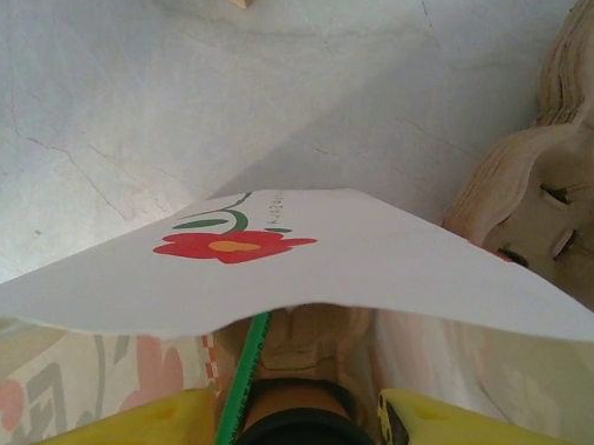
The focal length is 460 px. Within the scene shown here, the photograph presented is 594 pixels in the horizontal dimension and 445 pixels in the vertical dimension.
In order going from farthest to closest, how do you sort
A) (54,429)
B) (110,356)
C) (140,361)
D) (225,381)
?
1. (225,381)
2. (140,361)
3. (110,356)
4. (54,429)

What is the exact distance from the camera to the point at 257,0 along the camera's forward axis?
1.001ft

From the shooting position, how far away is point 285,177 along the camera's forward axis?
1.044 feet

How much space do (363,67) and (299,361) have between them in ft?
0.649

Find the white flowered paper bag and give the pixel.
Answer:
[304, 260]

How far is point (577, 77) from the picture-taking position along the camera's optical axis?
243 millimetres

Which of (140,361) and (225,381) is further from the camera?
(225,381)

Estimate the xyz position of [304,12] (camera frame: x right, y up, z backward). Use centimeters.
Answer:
(0.5, 13.8, -30.7)

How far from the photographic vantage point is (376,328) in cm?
28.4

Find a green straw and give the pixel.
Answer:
(237,403)

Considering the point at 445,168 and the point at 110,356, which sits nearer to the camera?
the point at 110,356

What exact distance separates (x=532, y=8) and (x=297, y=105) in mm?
170

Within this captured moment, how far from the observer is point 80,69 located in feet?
1.000

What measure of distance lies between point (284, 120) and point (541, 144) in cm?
15.7

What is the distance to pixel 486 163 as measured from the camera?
0.262 metres

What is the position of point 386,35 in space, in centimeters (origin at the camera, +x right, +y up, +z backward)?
(5.9, 12.4, -31.1)

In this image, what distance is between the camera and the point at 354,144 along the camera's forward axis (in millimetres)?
318

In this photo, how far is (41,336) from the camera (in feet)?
0.378

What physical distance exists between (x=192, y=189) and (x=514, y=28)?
0.243 meters

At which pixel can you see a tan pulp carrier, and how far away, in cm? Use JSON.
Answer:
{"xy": [311, 326], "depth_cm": 30.5}
